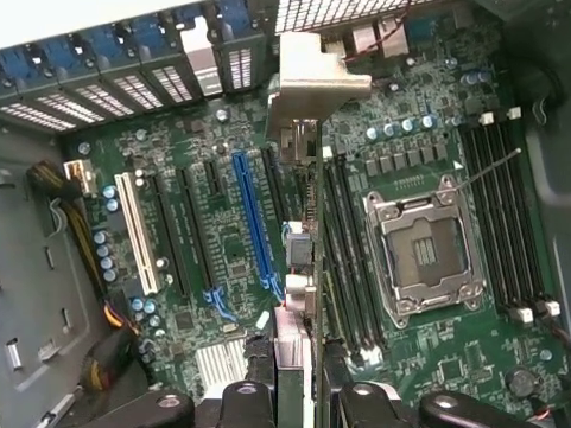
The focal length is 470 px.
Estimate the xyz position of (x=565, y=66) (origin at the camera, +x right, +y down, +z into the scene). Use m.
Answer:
(0.173, -0.091, 0.294)

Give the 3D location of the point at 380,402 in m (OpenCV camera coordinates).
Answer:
(0.022, 0.044, 0.109)

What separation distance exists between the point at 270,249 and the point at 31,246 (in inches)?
6.07

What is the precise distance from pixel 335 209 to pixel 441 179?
81 mm

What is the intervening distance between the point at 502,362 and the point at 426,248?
106mm

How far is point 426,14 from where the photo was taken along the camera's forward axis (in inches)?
12.81

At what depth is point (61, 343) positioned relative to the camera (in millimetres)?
262

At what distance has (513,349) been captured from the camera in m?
0.35

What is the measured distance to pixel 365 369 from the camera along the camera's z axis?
13.54 inches

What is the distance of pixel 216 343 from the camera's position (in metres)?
0.34

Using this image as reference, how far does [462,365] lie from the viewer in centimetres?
35.0

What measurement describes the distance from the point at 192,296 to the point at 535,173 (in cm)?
26.7

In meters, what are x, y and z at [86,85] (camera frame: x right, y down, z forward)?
(-0.101, -0.065, 0.233)

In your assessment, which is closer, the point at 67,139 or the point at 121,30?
the point at 121,30

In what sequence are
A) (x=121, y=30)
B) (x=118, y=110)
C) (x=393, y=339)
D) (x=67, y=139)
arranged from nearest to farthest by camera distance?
(x=121, y=30), (x=118, y=110), (x=67, y=139), (x=393, y=339)

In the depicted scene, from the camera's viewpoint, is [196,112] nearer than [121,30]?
No

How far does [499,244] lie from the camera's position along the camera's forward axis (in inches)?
13.64

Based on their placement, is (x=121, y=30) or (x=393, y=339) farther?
(x=393, y=339)

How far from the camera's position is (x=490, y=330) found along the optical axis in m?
0.35

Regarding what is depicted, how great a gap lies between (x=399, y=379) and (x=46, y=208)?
10.75 inches

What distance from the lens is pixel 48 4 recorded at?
7.01 inches

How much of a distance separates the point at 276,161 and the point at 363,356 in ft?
0.51

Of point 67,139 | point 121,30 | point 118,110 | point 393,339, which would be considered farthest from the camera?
point 393,339
